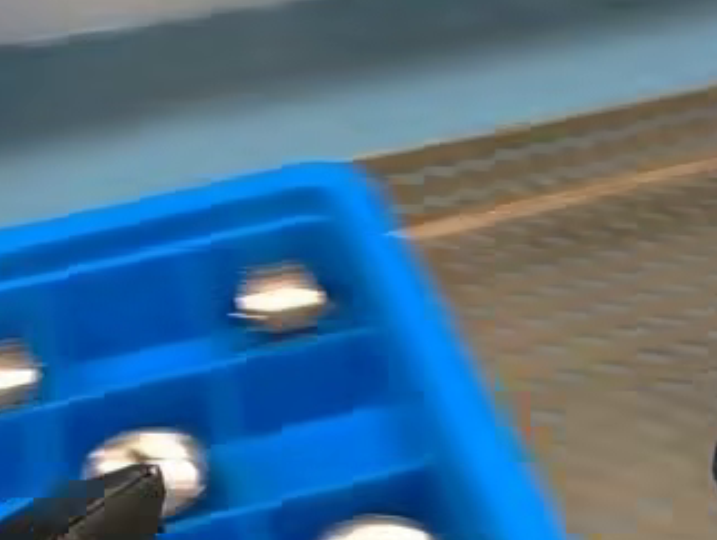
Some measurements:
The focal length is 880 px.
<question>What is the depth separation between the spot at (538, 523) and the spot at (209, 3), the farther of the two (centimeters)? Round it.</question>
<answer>34</answer>
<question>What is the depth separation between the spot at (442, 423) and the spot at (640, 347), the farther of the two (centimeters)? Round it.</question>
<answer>9</answer>
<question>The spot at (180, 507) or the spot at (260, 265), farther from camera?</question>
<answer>spot at (260, 265)</answer>
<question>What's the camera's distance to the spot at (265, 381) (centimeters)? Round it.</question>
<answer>27</answer>
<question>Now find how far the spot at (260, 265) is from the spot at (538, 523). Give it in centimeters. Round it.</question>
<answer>15</answer>
